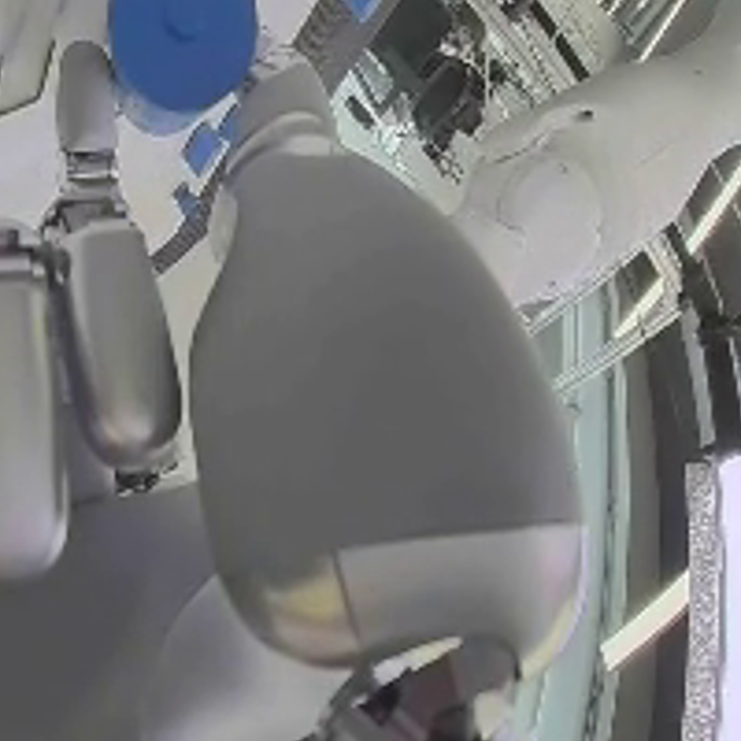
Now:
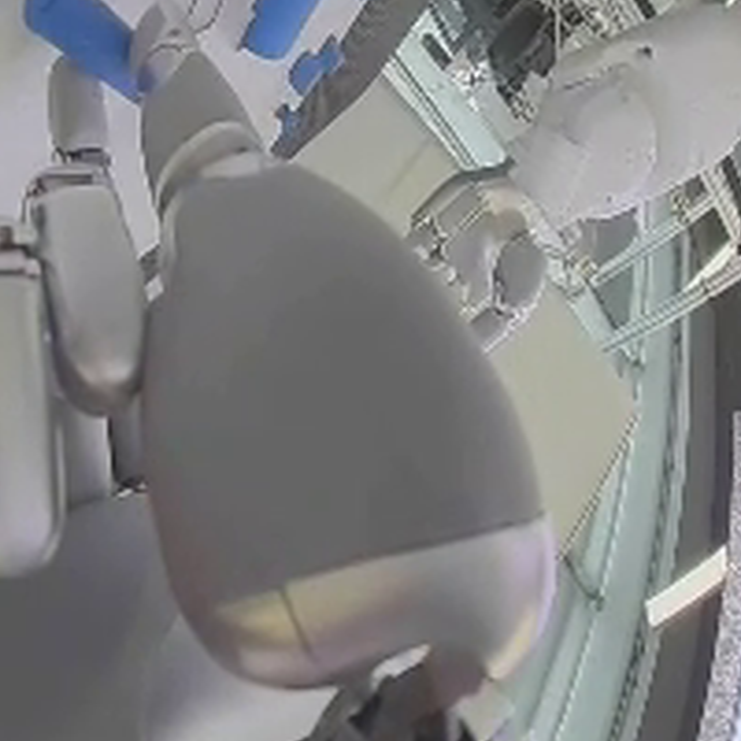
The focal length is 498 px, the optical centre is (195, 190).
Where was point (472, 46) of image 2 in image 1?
[398, 107]
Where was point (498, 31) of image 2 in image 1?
[423, 92]
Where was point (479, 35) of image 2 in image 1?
[404, 97]
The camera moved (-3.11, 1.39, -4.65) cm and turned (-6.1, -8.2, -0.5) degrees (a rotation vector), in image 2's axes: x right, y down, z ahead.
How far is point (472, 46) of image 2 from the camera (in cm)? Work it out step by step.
Match in image 1: (398, 107)
Lens distortion: too large to triangulate
Estimated depth: about 172.4 cm
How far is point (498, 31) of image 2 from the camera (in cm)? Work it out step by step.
Match in image 1: (423, 92)
Lens distortion: too large to triangulate
Estimated depth: about 160.8 cm
